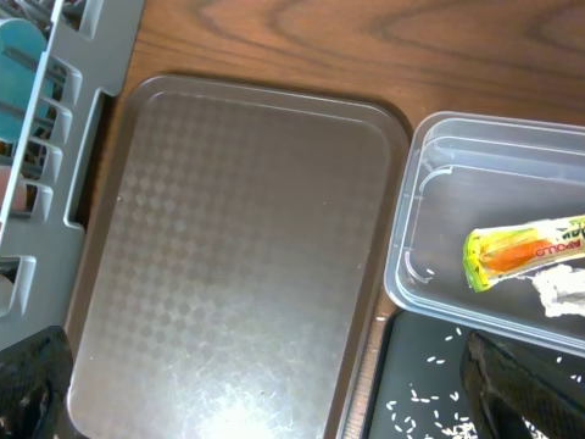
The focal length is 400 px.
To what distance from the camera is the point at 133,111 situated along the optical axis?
0.426m

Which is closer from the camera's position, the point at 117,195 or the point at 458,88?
the point at 458,88

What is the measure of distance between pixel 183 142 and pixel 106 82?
10.7cm

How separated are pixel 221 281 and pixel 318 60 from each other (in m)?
0.240

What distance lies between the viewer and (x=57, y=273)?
395mm

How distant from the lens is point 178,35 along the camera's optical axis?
428 mm

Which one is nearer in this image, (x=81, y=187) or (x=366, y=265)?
(x=366, y=265)

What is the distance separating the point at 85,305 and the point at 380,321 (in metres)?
0.309

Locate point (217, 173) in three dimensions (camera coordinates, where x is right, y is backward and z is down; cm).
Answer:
(-7.7, -40.2, -4.7)

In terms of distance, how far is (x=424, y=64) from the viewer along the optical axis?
0.375m

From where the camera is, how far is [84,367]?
0.411 m

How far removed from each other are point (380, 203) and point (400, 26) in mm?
171

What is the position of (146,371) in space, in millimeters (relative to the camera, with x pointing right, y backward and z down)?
(-151, -397, 157)

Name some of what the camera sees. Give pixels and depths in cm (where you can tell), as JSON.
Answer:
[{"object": "clear tub", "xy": [429, 244]}, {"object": "snack wrapper", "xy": [557, 235], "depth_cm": 31.4}, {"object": "brown tray", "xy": [239, 244], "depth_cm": 39.1}]

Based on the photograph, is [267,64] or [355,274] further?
[267,64]

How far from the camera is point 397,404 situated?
35.1 cm

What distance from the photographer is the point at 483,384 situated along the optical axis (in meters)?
0.094

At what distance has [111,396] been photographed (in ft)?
1.318
